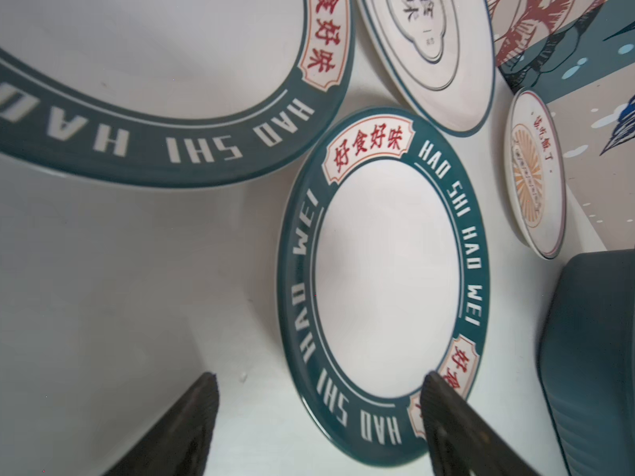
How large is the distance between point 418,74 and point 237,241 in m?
0.17

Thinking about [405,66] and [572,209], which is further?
[572,209]

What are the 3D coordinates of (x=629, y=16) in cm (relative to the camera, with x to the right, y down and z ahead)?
(29.0, -19.2, 24.2)

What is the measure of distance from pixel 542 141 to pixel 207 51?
0.41 metres

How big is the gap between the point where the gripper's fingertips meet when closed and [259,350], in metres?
0.03

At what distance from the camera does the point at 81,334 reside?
0.08m

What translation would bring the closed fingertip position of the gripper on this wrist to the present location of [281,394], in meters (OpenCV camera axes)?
(-0.016, 0.016, 0.026)

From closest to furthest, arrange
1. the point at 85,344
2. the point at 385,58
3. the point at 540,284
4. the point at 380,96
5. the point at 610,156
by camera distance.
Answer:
the point at 85,344, the point at 385,58, the point at 380,96, the point at 540,284, the point at 610,156

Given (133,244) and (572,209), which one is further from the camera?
(572,209)

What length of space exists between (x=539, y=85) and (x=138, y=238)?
0.43m

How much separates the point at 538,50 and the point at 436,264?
0.896 ft

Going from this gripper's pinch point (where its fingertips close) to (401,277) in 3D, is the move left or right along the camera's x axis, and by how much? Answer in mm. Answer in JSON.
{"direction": "right", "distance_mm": 54}

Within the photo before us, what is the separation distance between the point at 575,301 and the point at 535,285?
46mm

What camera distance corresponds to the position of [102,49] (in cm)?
8.6

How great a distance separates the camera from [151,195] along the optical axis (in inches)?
3.80

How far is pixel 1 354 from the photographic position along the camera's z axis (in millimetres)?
74

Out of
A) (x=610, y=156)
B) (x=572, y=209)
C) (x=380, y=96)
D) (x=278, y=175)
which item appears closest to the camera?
(x=278, y=175)

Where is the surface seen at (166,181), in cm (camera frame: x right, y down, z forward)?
(-4.7, -1.7, 8.3)

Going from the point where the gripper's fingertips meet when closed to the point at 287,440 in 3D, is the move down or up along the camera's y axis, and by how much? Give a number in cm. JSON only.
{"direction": "down", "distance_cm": 3.6}

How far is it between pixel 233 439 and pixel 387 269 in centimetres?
10.9

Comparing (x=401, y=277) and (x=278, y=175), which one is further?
(x=401, y=277)

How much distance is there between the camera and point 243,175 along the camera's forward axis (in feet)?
0.32

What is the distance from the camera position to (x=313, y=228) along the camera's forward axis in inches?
4.94

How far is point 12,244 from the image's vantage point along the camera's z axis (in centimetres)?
7.6

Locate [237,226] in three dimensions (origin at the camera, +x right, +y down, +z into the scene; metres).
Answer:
(-0.034, -0.005, 0.114)

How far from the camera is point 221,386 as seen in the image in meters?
0.11

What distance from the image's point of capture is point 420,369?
6.76 inches
